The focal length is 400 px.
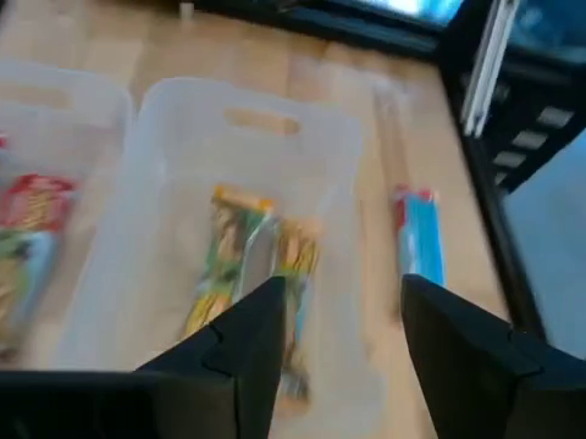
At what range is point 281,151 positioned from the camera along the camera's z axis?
29.6 centimetres

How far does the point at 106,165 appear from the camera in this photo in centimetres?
29.5

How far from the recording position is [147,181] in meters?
0.289

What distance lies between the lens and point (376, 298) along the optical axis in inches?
11.62

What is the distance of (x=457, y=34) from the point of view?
1.491ft

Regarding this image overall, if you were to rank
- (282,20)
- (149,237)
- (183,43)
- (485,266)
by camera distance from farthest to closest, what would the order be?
(282,20) → (183,43) → (485,266) → (149,237)

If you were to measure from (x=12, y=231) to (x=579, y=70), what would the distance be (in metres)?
0.621

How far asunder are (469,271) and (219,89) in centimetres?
24.7

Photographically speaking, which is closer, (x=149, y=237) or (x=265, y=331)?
(x=265, y=331)

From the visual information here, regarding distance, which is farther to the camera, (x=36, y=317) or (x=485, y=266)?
(x=485, y=266)

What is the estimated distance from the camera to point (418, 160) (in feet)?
1.273

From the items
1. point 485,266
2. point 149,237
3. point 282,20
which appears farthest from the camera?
point 282,20

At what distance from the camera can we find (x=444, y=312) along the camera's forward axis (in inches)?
3.11

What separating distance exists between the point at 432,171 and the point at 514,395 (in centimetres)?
35.4

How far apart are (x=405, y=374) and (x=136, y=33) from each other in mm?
381

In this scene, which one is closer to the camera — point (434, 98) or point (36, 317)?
point (36, 317)

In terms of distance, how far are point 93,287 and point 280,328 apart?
19.4cm

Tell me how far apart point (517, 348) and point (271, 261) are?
8.24 inches

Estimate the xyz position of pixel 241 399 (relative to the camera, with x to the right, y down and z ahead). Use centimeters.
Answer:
(-0.8, 2.9, 6.4)

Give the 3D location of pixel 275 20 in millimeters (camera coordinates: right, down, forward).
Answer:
(-20, -220, 435)

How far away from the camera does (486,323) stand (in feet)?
0.241

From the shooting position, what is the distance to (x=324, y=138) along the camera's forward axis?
0.917 ft

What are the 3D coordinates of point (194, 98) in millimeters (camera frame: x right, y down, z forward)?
(-64, -79, 259)
